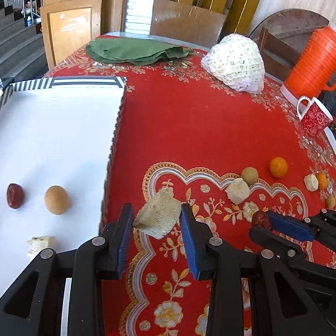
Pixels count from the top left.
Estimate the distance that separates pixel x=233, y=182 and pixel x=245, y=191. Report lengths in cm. 2.1 centimetres
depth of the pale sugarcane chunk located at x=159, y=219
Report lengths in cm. The depth is 10.7 centimetres.
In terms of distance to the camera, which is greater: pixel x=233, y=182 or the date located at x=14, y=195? Farther: pixel x=233, y=182
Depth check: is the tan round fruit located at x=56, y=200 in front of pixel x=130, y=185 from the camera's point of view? Yes
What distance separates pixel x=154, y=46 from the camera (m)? It's 0.328 metres away.
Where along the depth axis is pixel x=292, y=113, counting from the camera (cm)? Pixel x=292, y=113 sits about 39.5 centimetres away.
